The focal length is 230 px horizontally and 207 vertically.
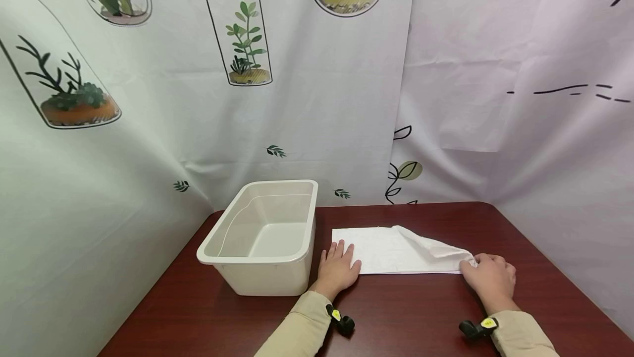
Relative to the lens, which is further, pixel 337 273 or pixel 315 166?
pixel 315 166

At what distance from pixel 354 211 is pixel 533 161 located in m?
0.525

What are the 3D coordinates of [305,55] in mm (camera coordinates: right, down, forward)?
(-40, -333, 554)

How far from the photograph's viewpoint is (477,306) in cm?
46.3

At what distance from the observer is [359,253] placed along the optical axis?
61.3 centimetres

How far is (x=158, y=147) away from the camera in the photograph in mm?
579

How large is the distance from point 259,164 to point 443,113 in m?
0.564

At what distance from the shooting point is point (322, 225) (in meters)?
0.762

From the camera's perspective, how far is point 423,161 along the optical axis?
719 mm

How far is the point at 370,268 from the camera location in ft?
1.871

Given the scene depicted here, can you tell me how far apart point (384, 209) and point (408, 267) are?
0.285 m

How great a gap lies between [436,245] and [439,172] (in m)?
0.292

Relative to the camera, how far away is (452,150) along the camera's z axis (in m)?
0.668

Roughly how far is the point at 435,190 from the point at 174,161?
31.87 inches

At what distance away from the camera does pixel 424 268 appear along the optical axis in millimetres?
557

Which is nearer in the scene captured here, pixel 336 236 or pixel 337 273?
pixel 337 273

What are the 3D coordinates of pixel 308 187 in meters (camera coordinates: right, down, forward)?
(-0.039, 0.028, 0.667)

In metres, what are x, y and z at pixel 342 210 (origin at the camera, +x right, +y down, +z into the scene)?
(0.077, 0.133, 0.864)

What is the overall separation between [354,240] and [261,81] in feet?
1.764

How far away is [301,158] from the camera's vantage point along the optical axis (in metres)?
0.721
